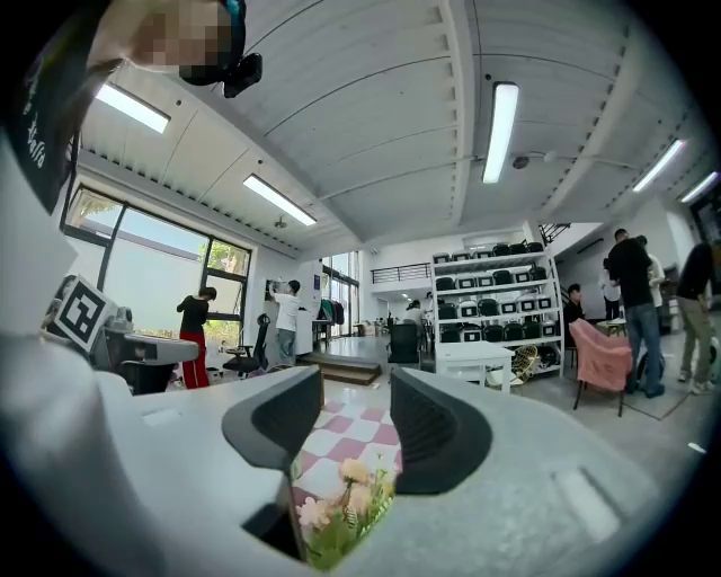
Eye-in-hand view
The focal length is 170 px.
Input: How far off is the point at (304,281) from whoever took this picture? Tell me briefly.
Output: The camera depth at the point at (304,281) is 4.60 m.
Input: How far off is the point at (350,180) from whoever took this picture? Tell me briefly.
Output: The camera depth at the point at (350,180) is 2.13 m.
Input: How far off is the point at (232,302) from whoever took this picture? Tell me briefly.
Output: The camera depth at the point at (232,302) is 3.05 m.
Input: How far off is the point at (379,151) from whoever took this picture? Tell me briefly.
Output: The camera depth at the point at (379,151) is 1.66 m.
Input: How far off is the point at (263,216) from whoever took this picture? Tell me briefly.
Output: The camera depth at the point at (263,216) is 2.80 m.
